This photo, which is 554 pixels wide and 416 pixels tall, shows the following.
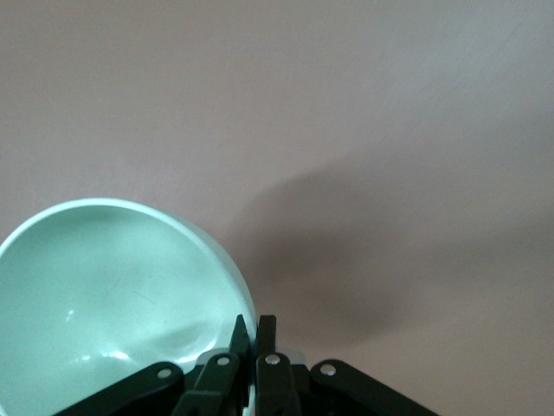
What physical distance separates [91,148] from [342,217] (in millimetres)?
218

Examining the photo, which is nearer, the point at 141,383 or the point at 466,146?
the point at 141,383

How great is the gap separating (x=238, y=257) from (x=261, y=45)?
0.531 feet

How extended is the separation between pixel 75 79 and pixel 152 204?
124mm

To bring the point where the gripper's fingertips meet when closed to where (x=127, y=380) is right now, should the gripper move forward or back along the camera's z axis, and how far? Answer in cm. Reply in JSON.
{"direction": "back", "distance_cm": 5.9}

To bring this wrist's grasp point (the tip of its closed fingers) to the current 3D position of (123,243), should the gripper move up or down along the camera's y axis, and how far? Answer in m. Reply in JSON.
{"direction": "up", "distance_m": 0.044}

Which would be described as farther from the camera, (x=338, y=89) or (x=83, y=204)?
(x=338, y=89)

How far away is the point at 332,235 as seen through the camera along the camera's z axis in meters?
0.252

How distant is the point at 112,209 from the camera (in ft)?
0.481

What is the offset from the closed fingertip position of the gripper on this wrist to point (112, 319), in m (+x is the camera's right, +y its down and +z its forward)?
(-0.076, -0.003, 0.009)

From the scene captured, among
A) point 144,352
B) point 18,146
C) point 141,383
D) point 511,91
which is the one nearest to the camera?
point 141,383

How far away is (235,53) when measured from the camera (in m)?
0.249

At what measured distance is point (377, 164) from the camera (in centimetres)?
23.9

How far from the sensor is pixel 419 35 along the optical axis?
0.730 ft

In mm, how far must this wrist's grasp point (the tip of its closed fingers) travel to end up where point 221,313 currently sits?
20

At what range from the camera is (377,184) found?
0.240 m

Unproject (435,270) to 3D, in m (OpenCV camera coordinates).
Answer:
(0.113, 0.044, 0.240)

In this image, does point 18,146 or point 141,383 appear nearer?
point 141,383

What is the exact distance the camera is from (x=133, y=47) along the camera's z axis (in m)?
0.264

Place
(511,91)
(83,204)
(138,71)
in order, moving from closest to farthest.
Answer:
1. (83,204)
2. (511,91)
3. (138,71)

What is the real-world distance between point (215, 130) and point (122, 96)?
3.38 inches

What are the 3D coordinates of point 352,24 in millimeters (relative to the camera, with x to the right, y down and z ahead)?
(51, -128, 230)

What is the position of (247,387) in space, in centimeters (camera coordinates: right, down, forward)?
(-1.2, 6.8, 12.7)

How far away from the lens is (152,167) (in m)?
0.274

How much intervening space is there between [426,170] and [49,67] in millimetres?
316

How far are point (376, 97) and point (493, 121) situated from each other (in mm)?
78

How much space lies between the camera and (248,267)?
0.268m
